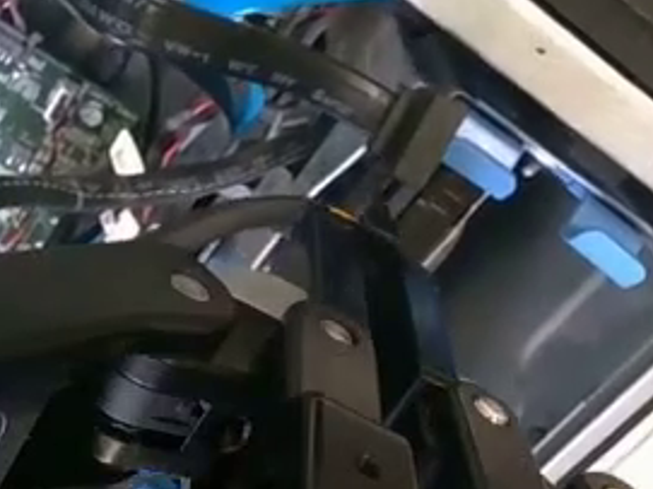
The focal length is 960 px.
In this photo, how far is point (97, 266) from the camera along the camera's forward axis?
0.349 feet

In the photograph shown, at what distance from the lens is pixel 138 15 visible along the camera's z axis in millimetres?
117

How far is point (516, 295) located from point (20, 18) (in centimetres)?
16.7

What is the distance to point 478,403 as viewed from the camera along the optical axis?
12.8 cm

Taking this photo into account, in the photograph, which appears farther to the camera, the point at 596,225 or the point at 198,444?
the point at 596,225

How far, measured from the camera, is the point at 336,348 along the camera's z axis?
4.62 inches

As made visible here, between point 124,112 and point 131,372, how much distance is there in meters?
0.21

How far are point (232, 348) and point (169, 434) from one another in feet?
0.04

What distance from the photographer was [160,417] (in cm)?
10.7

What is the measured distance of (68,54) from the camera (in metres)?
0.30

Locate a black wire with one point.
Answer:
[254, 49]

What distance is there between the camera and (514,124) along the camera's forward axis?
168 mm

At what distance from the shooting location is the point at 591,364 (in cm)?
19.7

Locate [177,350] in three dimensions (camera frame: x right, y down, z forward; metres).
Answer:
(-0.017, 0.012, 0.107)

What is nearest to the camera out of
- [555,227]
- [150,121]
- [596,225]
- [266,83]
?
[266,83]

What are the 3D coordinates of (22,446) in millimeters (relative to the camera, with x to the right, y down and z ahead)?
(-33, 22, 102)

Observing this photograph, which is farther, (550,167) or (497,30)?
(550,167)
